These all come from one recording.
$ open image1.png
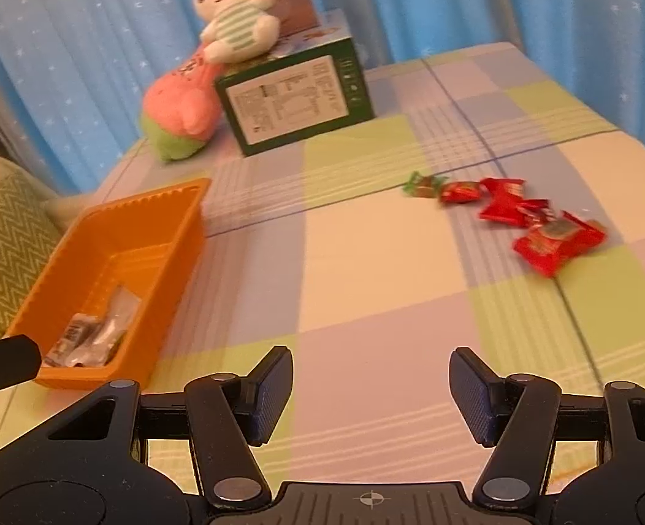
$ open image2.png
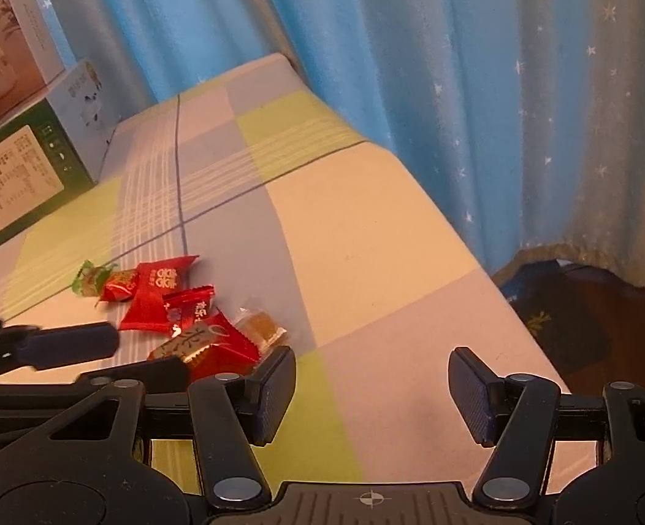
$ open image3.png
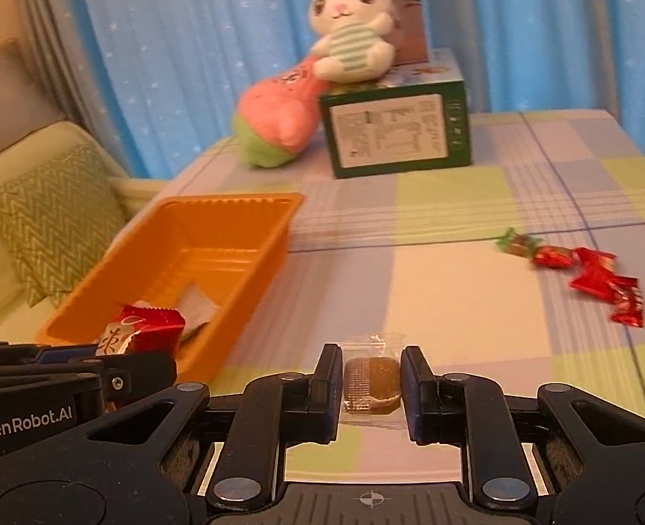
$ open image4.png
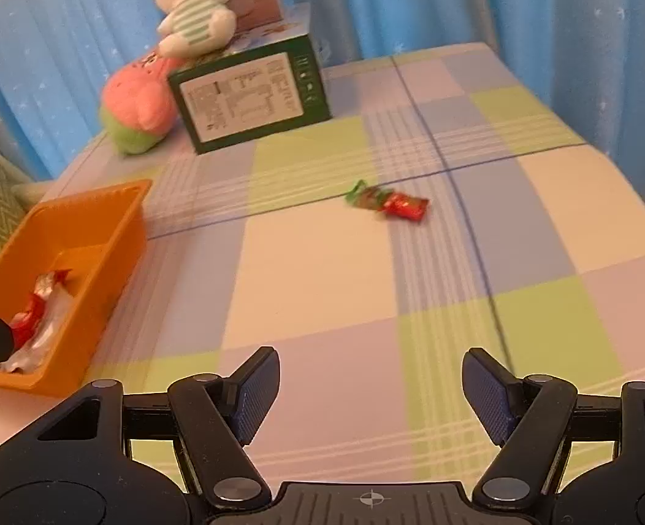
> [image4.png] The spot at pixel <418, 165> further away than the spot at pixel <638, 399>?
yep
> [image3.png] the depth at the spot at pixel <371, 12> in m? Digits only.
0.576
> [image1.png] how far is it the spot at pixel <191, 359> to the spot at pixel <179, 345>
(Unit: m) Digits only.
0.026
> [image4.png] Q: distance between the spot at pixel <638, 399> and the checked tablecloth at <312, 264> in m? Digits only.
0.359
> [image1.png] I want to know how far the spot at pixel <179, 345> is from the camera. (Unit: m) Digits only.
0.431
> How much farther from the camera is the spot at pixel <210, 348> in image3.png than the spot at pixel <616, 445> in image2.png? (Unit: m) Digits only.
0.324
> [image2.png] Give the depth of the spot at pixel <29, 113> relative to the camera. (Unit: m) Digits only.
0.433
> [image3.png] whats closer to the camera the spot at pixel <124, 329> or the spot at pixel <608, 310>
spot at pixel <124, 329>
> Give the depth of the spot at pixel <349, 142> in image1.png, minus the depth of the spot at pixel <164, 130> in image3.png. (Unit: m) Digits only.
-0.799
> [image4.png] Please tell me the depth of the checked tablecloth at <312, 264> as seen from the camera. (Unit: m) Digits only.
0.422
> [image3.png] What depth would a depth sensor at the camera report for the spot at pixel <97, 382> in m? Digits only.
0.133
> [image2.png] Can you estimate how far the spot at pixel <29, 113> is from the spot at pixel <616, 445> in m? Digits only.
0.575
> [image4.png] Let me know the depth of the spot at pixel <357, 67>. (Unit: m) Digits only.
0.757
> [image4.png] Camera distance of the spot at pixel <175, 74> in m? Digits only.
0.570
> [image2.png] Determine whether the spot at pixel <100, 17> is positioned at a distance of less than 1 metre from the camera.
yep
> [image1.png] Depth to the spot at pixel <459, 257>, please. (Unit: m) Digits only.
0.399
